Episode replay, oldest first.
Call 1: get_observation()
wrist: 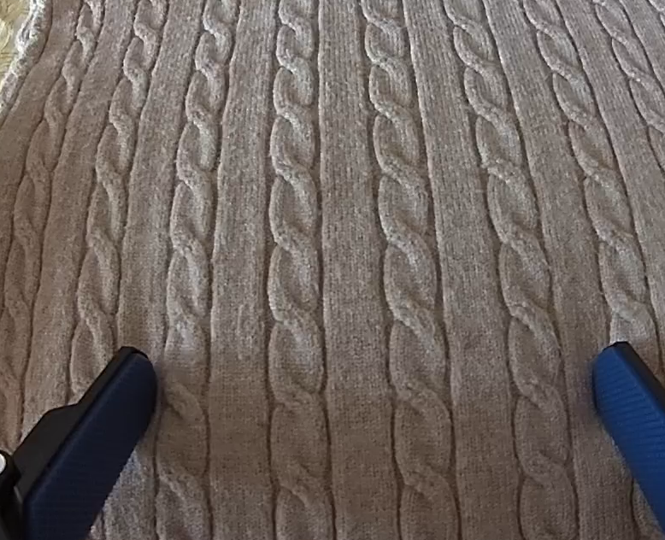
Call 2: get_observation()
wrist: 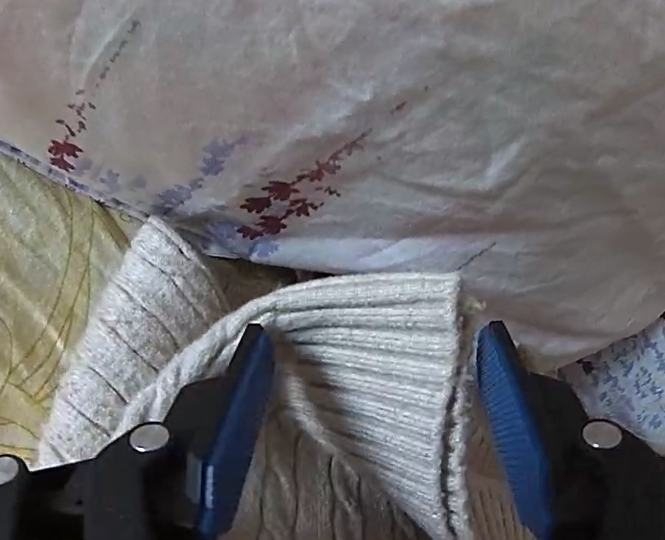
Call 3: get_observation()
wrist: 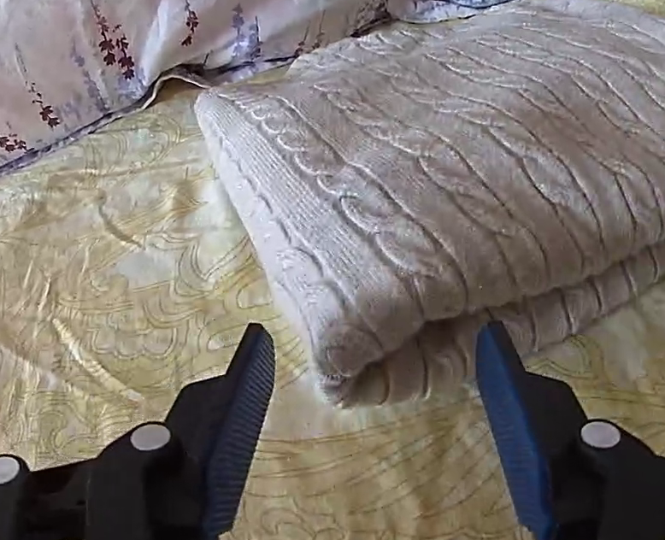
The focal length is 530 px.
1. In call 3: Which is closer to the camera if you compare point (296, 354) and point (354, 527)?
Point (354, 527)
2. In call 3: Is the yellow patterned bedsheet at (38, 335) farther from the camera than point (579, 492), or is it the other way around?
The yellow patterned bedsheet at (38, 335)
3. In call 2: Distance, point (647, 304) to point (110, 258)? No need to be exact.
9 inches
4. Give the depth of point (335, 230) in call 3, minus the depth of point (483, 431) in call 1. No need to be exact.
2 inches
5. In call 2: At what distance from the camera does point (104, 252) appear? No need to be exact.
6 inches
